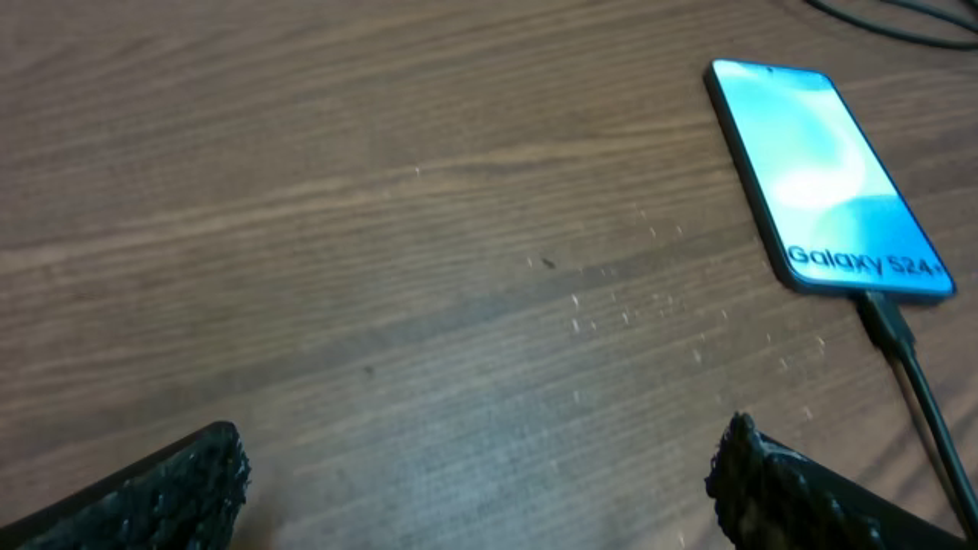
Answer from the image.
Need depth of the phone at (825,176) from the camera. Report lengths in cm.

23.8 centimetres.

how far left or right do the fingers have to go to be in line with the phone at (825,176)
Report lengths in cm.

16.3 centimetres right.

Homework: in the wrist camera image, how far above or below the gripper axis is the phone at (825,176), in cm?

1.1 centimetres up.

